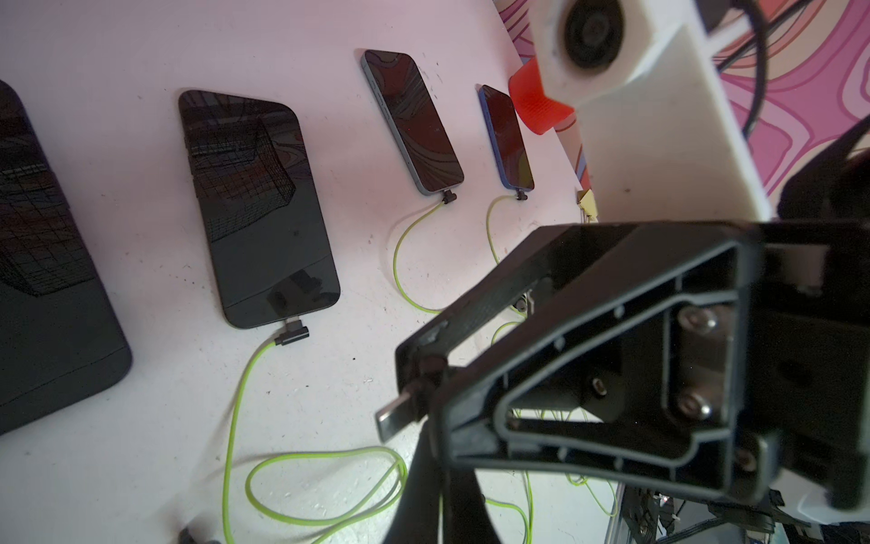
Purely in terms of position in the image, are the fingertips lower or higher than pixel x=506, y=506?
The fingertips are higher in the image.

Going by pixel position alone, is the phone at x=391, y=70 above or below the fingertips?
In the picture, the phone at x=391, y=70 is above the fingertips.

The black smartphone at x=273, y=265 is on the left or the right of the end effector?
Confirmed: left.

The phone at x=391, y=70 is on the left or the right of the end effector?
Confirmed: left.

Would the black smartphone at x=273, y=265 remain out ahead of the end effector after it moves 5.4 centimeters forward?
Yes

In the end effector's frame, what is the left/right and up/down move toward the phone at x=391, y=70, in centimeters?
It's 4.7 centimeters to the left and 11.6 centimeters up.

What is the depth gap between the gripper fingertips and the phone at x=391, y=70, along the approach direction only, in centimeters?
Close to 30.8 centimeters.

